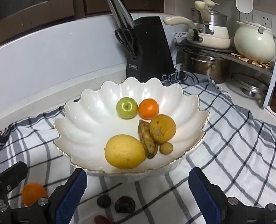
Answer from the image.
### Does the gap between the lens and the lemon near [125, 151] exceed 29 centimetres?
no

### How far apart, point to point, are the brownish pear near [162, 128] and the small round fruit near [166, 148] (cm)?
3.5 centimetres

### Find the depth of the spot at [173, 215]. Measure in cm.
17.6 centimetres

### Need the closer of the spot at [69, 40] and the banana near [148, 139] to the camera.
the banana near [148, 139]

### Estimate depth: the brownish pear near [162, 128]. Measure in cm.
25.2 centimetres

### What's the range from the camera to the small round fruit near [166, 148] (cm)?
25.2 centimetres

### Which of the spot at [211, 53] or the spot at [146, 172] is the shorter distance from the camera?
the spot at [146, 172]

